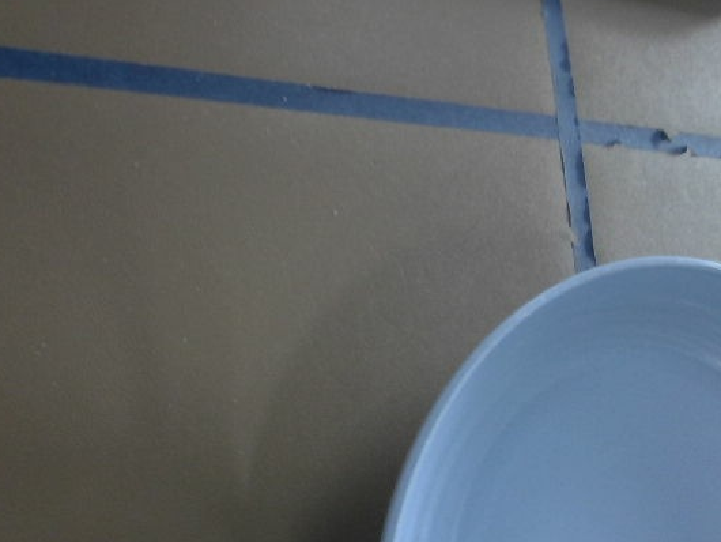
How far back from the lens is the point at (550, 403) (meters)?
Approximately 0.204 meters.
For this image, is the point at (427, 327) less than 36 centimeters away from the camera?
yes
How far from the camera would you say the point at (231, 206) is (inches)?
7.7 inches, roughly.
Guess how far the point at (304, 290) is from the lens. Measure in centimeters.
Approximately 19.8 centimeters.
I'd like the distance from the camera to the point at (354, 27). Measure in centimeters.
Roughly 22.6 centimeters.
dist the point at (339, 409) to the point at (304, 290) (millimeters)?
Straight line: 38 millimeters.
